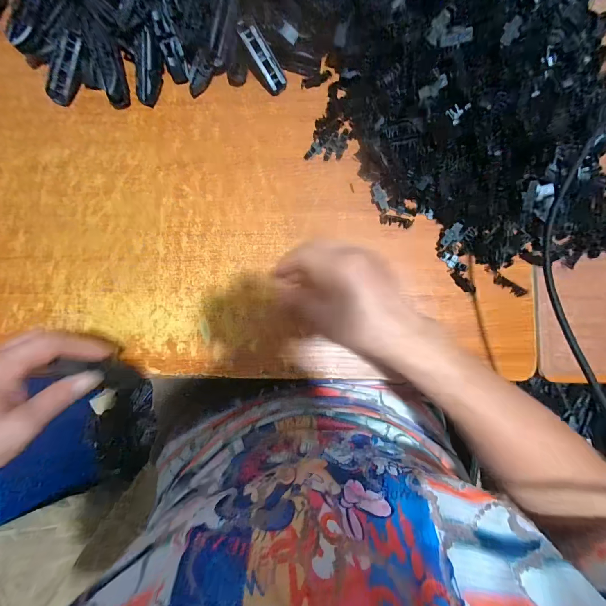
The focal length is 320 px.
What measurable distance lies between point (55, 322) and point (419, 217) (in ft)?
1.36

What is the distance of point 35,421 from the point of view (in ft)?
0.76

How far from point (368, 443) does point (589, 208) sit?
0.34 meters

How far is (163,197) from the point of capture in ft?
1.17

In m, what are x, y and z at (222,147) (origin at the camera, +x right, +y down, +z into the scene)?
(-0.091, -0.177, 0.358)

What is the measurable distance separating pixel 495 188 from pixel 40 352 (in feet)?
1.40

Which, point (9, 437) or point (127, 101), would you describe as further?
point (127, 101)

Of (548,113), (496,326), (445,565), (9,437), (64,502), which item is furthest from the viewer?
(64,502)

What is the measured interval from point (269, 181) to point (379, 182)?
12.1cm

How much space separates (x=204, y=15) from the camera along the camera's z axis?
12.91 inches

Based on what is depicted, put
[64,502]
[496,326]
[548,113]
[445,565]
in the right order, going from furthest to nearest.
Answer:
[64,502] > [496,326] > [548,113] > [445,565]

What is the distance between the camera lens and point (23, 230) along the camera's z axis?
0.36 m

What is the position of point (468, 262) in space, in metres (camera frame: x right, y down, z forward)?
(0.181, -0.045, 0.345)

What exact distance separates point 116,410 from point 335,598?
896 millimetres

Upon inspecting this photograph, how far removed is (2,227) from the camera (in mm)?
358

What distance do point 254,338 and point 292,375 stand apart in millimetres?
59

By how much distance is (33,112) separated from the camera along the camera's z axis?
0.37m

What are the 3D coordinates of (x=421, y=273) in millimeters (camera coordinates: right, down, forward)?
(131, -32, 349)

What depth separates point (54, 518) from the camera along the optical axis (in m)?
0.66

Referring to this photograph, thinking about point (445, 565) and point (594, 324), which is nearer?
point (445, 565)

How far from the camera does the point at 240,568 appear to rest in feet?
0.62

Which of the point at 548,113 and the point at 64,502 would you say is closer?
the point at 548,113

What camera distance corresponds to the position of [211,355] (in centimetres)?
34.2
